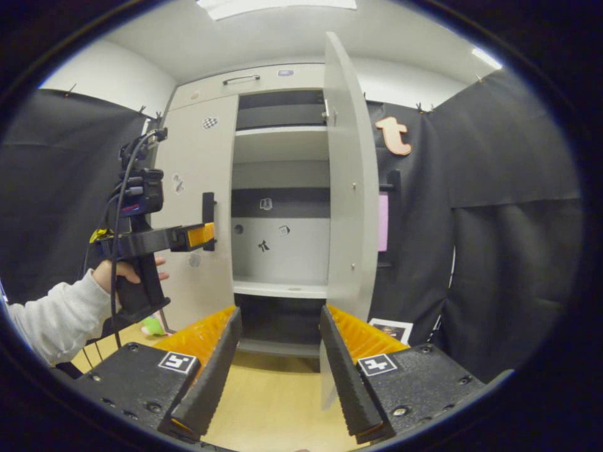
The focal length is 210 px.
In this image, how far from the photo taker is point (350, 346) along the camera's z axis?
90 mm

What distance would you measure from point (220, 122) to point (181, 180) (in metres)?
0.200

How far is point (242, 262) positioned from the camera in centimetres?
72.4

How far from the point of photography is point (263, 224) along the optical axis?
70.7cm

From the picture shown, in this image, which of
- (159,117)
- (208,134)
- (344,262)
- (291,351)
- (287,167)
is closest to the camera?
(344,262)

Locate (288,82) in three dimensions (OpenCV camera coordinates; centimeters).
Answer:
(-2.2, -44.4, 41.9)

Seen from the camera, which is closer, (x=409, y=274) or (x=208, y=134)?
(x=208, y=134)

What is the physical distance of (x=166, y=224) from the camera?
0.435m

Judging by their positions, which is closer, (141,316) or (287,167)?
(141,316)

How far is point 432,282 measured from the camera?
0.900 m

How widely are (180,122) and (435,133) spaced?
4.173 feet

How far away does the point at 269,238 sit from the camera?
71.0 cm

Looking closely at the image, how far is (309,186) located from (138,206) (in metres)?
0.549

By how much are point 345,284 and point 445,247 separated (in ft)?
3.165

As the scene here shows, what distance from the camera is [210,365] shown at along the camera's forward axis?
2.62 inches

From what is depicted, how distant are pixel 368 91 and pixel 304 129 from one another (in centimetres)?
95.4

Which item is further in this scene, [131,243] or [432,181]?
[432,181]

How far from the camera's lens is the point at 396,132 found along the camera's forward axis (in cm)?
91.6

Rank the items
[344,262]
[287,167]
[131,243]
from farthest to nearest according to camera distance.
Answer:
[287,167], [344,262], [131,243]

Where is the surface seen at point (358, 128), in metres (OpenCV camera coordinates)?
(0.060, -0.111, 0.177)

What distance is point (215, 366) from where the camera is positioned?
6.8 cm

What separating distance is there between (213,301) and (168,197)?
12.85 inches

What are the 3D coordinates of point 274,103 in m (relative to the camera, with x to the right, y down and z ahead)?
(-0.071, -0.414, 0.496)
